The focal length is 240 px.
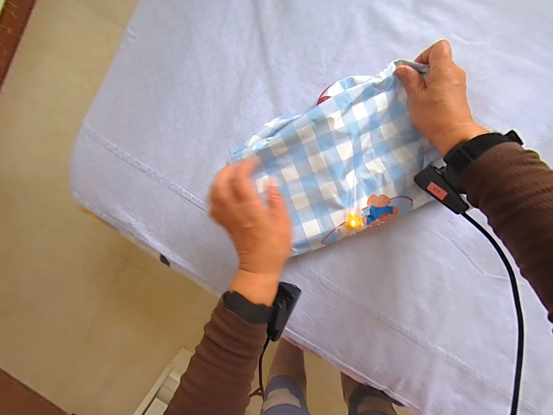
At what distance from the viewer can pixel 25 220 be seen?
1.01 metres

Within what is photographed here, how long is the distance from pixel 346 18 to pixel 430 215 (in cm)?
32.4

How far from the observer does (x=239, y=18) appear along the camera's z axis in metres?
0.38

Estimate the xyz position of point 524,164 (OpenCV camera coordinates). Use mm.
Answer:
(235, -41, 229)

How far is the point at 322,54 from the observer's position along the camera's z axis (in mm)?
370

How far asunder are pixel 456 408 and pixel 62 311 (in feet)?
4.48

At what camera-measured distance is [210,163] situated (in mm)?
401

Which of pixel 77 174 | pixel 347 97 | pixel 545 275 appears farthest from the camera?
pixel 77 174

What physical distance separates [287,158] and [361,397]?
0.61 metres

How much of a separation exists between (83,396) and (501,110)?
1.74 meters

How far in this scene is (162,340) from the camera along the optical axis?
1.21 metres

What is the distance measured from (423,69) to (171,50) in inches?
14.75

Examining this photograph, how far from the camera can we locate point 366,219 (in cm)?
34.0

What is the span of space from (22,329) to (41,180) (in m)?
0.64

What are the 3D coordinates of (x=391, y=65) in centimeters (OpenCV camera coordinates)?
(16.0, -19.7, 33.5)

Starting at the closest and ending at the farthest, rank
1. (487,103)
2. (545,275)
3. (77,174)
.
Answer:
(545,275), (487,103), (77,174)

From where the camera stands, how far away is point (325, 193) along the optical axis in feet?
1.08

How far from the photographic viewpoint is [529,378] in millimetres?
403

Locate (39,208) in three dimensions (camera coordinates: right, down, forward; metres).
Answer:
(-0.975, 0.004, 0.999)

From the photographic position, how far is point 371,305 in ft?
1.32

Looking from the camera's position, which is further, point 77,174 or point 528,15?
point 77,174

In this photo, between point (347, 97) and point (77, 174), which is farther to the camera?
point (77, 174)
